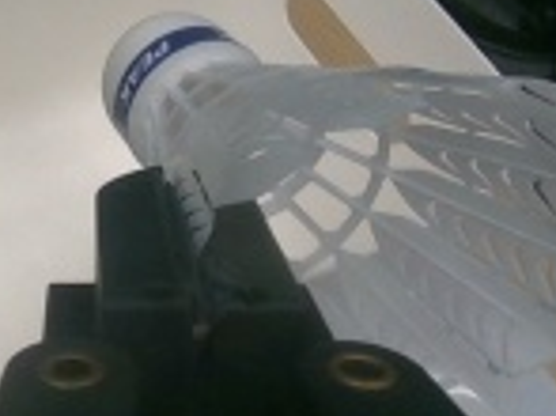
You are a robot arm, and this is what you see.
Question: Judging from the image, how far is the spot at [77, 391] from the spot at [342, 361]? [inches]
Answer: 0.9 inches

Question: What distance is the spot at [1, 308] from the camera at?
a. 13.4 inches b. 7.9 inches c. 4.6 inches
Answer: a

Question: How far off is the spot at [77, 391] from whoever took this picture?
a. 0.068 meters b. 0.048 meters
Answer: a

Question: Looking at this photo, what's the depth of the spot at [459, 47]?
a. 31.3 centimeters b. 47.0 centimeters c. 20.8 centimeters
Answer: a

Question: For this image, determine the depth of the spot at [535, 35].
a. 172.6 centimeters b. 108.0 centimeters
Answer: a

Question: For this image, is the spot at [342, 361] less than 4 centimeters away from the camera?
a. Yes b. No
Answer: b

